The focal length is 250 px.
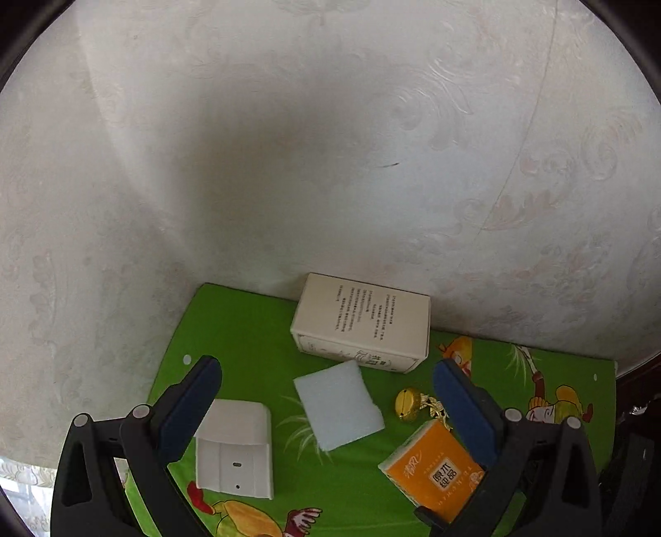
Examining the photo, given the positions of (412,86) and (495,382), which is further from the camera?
(495,382)

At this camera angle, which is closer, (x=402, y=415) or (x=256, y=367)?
(x=402, y=415)

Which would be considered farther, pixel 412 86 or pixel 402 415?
pixel 402 415

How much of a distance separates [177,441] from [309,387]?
112mm

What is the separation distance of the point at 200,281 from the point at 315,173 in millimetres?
185

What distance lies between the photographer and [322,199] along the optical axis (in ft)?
0.430

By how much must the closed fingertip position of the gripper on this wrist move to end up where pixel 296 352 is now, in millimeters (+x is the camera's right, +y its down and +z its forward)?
(-25, 21, 76)

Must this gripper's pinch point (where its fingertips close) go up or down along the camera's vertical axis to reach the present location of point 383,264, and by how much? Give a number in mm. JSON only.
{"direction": "up", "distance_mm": 49}

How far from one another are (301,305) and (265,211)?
67 millimetres

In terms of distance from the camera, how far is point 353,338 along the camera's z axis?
6.32 inches

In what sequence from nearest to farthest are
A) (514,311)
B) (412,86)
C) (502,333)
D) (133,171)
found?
(412,86) < (133,171) < (514,311) < (502,333)

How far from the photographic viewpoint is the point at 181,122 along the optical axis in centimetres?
9.8

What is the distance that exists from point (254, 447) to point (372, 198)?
0.599 feet

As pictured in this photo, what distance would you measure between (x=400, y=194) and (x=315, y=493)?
0.207 m

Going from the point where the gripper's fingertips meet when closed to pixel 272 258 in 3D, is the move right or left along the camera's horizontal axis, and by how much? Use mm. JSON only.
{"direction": "left", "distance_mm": 41}

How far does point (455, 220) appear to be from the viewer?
11.9 cm

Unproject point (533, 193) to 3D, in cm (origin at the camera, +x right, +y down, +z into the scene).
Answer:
(10.0, -4.4, 8.7)

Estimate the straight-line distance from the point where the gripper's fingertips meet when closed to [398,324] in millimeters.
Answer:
59

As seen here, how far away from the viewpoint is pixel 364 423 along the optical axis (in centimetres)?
15.3

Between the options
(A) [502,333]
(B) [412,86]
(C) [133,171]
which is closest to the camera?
(B) [412,86]

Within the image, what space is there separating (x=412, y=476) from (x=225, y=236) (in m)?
0.213

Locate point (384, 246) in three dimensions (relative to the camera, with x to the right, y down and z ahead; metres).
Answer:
(0.035, -0.024, 0.151)

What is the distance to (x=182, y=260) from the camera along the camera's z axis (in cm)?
21.1

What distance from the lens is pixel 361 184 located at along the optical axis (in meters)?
0.117

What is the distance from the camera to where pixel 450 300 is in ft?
0.594

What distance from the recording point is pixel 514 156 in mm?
77

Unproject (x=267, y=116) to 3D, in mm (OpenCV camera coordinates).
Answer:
(-26, -75, 93)
